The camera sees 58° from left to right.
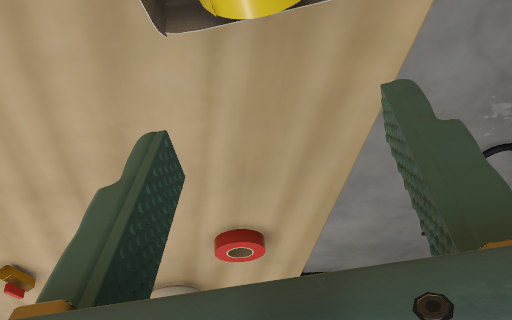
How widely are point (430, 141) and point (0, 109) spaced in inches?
12.52

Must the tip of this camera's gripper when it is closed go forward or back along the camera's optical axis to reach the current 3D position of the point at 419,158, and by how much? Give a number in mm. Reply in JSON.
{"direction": "back", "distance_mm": 48}

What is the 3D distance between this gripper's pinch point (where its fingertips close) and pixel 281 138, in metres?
0.232

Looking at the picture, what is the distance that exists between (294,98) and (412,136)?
0.768 feet

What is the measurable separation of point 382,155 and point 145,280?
201.0cm

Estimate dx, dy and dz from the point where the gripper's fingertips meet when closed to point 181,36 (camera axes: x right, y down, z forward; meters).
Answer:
(-0.053, -0.068, 0.135)

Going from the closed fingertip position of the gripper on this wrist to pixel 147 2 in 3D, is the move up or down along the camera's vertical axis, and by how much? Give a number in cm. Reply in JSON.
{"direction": "up", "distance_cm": 6.2}

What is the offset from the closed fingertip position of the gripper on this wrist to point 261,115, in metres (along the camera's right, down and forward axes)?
(-0.002, -0.026, 0.205)

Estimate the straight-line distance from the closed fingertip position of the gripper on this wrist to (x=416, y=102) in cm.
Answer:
4.6

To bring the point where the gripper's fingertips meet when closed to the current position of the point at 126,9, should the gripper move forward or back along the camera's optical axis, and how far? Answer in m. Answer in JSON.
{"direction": "forward", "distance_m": 0.116}

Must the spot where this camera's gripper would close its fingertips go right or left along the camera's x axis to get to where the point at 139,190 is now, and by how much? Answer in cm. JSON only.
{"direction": "left", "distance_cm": 3.8}

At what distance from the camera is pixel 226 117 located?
35.6 centimetres

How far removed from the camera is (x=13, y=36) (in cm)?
27.9

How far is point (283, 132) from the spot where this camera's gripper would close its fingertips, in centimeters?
22.6

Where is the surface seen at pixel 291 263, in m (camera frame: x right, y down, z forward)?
(0.048, 0.139, 0.623)

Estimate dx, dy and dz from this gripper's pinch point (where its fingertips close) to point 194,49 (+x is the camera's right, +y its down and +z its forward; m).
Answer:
(-0.046, -0.062, 0.145)

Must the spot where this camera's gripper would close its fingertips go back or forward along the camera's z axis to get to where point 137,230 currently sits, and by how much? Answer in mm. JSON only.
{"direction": "back", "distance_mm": 35}

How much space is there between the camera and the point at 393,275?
0.204ft

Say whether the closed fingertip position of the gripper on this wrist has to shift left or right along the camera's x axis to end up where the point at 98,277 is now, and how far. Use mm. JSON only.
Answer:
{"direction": "left", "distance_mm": 40}

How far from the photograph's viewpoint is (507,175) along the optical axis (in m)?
2.265
